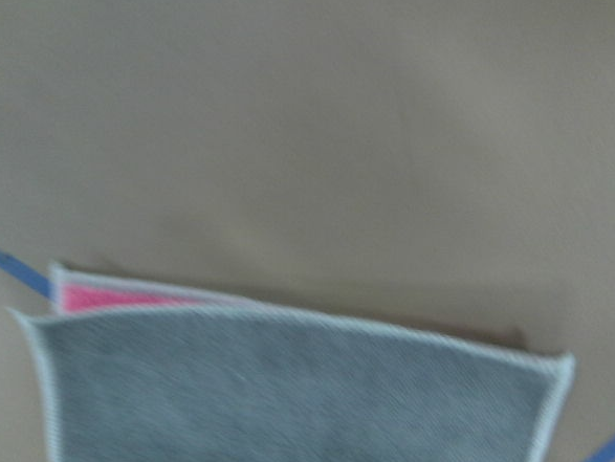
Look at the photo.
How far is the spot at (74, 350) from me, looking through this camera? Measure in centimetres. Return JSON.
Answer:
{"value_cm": 25.0}
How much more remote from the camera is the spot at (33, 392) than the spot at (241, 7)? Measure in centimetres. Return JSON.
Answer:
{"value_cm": 7.7}
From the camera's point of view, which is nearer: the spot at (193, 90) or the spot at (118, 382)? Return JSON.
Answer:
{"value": "spot at (193, 90)"}
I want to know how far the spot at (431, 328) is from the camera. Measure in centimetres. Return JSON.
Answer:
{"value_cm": 22.6}
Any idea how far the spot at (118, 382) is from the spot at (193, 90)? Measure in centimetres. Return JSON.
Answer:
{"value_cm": 15.6}
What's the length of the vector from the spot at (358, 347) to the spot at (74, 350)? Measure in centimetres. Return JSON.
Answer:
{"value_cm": 14.6}
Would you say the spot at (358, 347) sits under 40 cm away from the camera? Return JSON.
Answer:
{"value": true}
